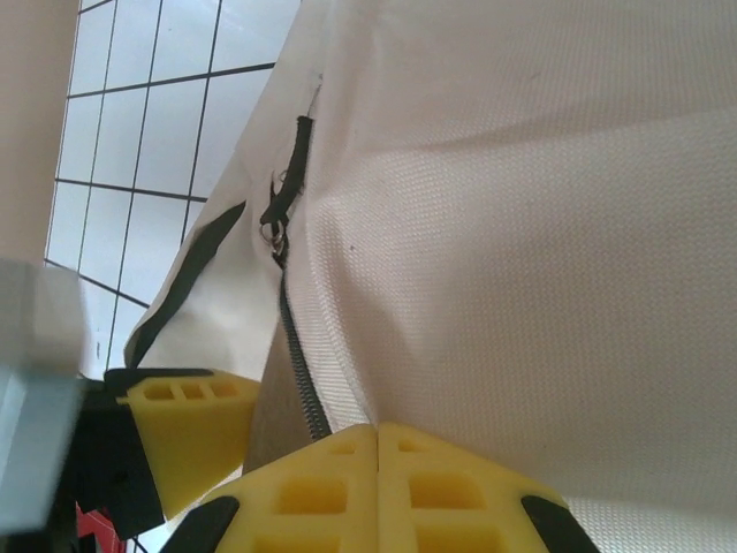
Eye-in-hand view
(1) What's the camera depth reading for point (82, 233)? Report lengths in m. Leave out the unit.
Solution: 0.498
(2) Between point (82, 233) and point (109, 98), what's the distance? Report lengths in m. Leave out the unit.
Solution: 0.148
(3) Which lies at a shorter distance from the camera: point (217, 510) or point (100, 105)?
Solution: point (217, 510)
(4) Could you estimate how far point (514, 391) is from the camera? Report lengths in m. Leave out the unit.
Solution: 0.093
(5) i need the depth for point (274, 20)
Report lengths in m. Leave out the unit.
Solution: 0.319
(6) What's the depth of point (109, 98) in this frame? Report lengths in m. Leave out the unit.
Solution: 0.477
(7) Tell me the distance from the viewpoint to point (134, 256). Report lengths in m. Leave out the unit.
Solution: 0.424
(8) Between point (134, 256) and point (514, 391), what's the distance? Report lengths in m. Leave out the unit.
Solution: 0.417
